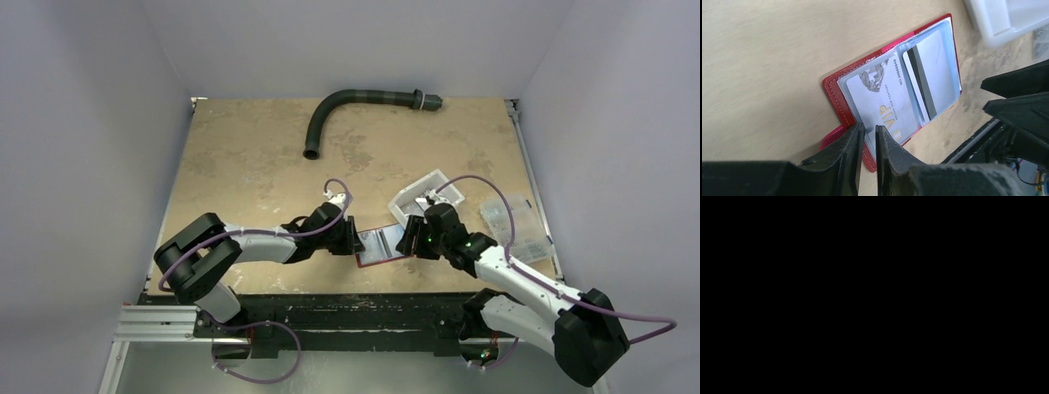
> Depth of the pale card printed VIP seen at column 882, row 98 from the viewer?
15.9 centimeters.
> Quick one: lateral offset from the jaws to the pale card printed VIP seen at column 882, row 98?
Right: 1.2 centimeters.
